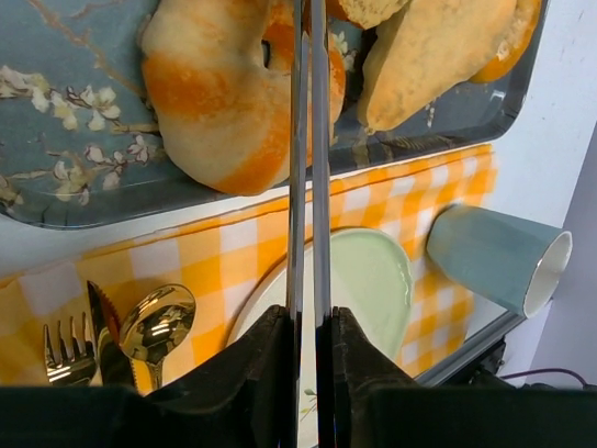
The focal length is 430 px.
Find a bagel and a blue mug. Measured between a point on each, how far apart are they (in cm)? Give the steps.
Bagel: at (220, 101), depth: about 18.2 cm
Blue mug: at (510, 258), depth: about 35.7 cm
Gap across the image: about 20.8 cm
Depth gap = 35.7 - 18.2 = 17.5 cm
Distance = sqrt(gap across the image^2 + depth gap^2) = sqrt(20.8^2 + 17.5^2) = 27.2 cm
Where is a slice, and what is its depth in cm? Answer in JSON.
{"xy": [435, 43], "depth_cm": 25.5}
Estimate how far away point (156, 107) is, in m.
0.19
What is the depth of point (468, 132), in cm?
39.1
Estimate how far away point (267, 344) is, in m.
0.11
